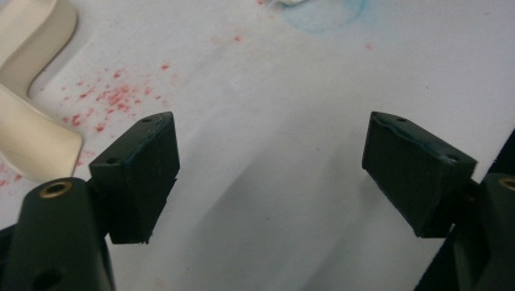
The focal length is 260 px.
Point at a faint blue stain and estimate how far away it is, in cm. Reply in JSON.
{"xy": [317, 16], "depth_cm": 14.5}
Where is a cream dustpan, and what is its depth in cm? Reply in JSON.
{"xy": [40, 146], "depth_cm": 14.3}
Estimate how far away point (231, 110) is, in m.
0.134
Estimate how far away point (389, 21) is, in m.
0.134
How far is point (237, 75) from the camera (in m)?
0.141
